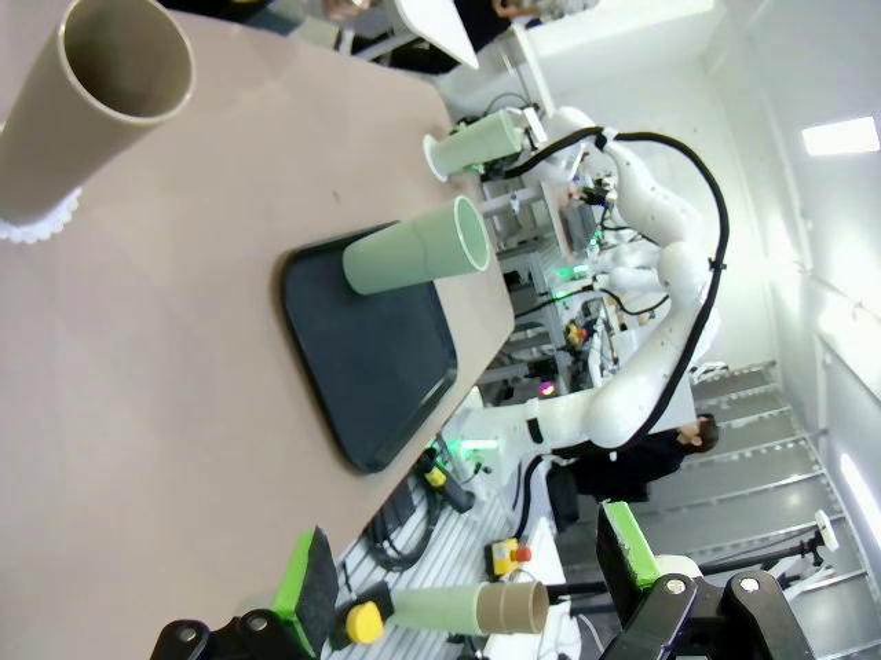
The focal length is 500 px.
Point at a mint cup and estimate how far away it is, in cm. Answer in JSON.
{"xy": [442, 244], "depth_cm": 52.5}
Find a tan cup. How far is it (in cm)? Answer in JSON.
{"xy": [112, 76], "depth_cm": 22.2}
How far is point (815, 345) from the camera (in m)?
3.387
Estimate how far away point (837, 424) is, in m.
3.218
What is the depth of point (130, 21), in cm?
19.7
